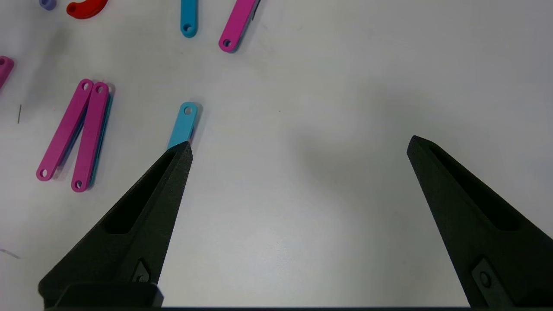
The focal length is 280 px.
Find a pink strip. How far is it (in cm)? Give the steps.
Position in the image: (68, 126)
Endpoints: (42, 180), (91, 81)
Size in pixels = sqrt((91 - 42)^2 + (180 - 81)^2) = 110 px
Actual size ≈ 12.8 cm
Depth = focal length * actual size / size in pixels = 280 * 12.8 / 110 = 32.6 cm
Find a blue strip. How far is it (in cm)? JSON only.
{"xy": [183, 128], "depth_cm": 30.4}
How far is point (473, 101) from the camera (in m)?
0.276
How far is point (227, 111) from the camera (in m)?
0.311
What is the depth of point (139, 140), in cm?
32.3
